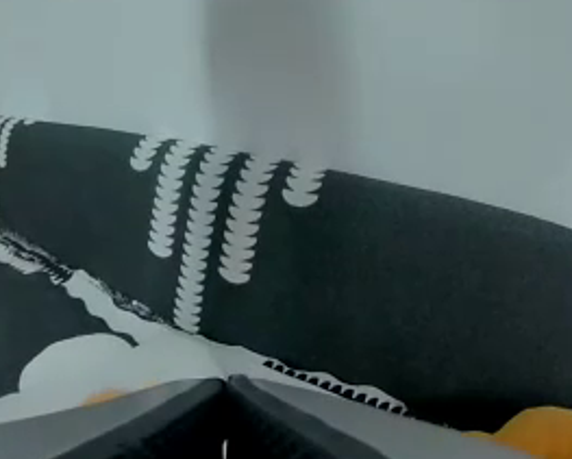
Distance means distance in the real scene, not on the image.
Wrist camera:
Straight-line distance, point (375,201) to point (255,214)? Tell me briefly.
Answer: Straight line: 155 mm.
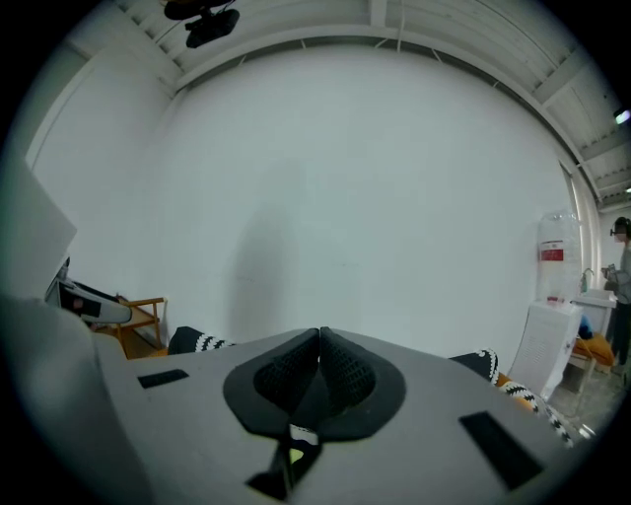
Straight-line distance, point (409,279) to point (379,318)? Tell me briefly.
Answer: Straight line: 167 mm.
